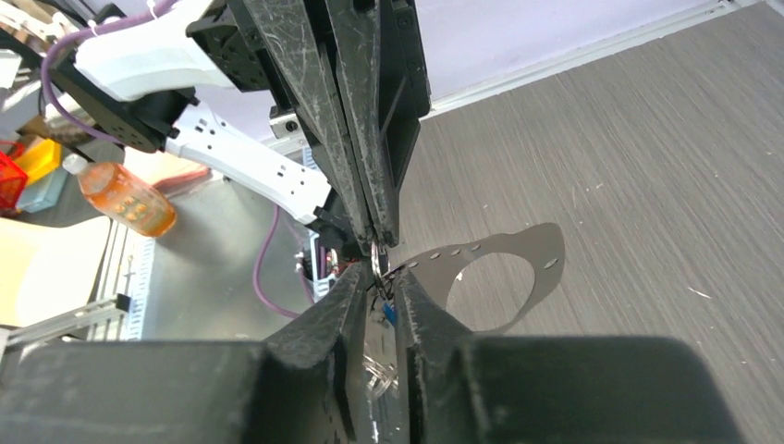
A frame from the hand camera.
<question>Can I get the width of the orange bottle at pixel (118, 193)? Answer in cm.</question>
<answer>I'd estimate 8.3 cm.</answer>
<question>Quick one: depth of the orange bottle at pixel (118, 193)? Answer in cm.</question>
<answer>Depth: 69.6 cm.</answer>
